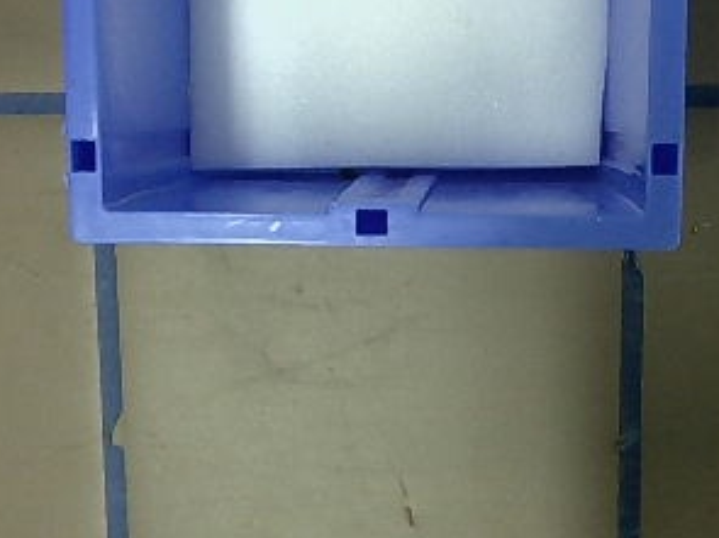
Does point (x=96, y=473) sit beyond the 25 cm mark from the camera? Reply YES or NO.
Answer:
YES
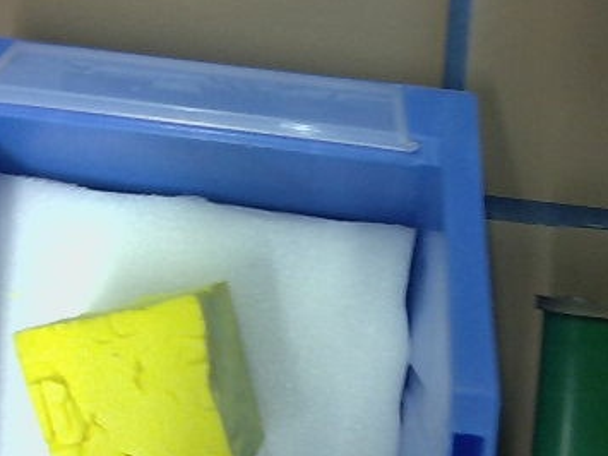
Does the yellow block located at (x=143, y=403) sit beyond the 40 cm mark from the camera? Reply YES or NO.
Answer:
NO
